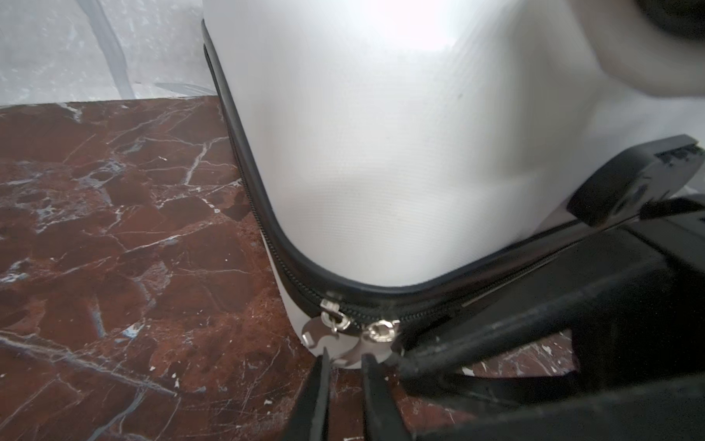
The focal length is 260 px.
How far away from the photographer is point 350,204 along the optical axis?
0.268 feet

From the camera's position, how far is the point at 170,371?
17.4 cm

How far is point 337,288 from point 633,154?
4.54 inches

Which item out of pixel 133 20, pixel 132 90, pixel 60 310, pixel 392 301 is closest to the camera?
pixel 392 301

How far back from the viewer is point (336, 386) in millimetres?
184

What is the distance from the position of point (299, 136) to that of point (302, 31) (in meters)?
0.03

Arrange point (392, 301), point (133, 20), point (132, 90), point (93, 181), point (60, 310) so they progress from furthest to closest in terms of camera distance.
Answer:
1. point (132, 90)
2. point (133, 20)
3. point (93, 181)
4. point (60, 310)
5. point (392, 301)

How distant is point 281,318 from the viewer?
20.9cm

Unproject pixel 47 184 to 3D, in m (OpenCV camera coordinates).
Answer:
(-0.309, -0.034, 0.258)

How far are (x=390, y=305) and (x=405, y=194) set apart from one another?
4.2cm

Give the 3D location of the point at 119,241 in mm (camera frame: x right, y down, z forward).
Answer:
(-209, 18, 230)

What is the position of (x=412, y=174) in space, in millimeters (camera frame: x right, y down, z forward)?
(16, -12, 71)

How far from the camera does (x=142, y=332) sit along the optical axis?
18.6 cm

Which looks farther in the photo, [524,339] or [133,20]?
[133,20]

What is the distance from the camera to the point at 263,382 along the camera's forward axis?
179mm

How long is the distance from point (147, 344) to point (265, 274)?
3.61 inches

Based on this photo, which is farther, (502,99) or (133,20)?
(133,20)

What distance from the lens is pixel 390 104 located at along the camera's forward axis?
2.49 inches

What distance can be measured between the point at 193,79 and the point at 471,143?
0.52 metres

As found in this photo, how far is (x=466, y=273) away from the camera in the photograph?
10.1cm

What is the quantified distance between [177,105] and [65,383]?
36.0 centimetres

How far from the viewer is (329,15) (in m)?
0.07

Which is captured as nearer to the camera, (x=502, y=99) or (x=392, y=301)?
(x=502, y=99)
